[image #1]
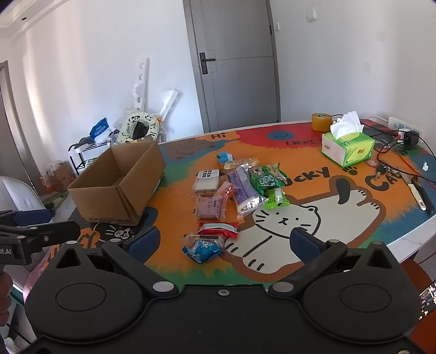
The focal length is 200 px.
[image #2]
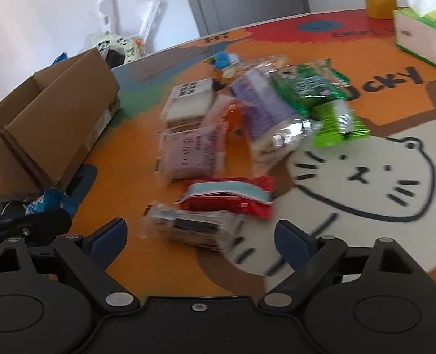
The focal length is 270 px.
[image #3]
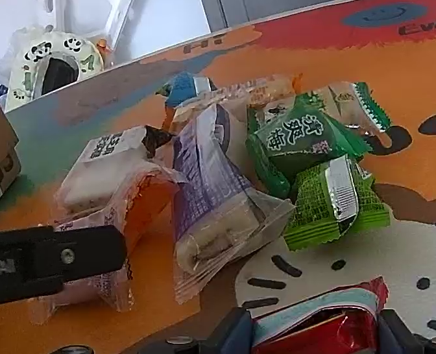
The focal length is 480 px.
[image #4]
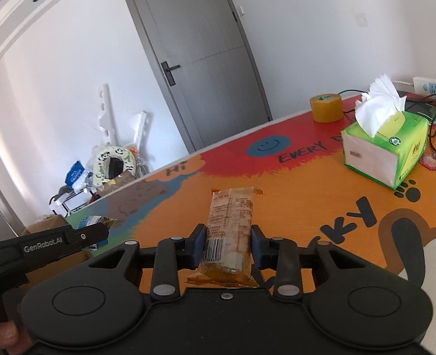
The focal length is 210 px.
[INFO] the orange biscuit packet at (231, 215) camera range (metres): 0.139
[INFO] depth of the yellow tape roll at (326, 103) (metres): 0.408
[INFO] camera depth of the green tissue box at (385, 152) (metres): 0.192
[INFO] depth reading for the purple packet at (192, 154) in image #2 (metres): 0.211
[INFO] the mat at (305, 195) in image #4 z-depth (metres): 0.268
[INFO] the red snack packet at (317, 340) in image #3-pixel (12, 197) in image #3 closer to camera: red snack packet at (317, 340) in image #3
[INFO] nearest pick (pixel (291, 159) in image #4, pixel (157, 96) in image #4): pixel (291, 159) in image #4
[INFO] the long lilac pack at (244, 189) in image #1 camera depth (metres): 0.386
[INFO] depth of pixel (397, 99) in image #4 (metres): 0.212
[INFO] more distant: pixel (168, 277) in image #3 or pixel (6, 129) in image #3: pixel (6, 129) in image #3
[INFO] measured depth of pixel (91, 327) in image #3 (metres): 0.219
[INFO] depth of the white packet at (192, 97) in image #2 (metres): 0.281
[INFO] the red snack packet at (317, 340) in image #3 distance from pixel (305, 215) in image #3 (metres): 0.079
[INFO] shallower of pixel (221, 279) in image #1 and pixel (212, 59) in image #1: pixel (221, 279) in image #1
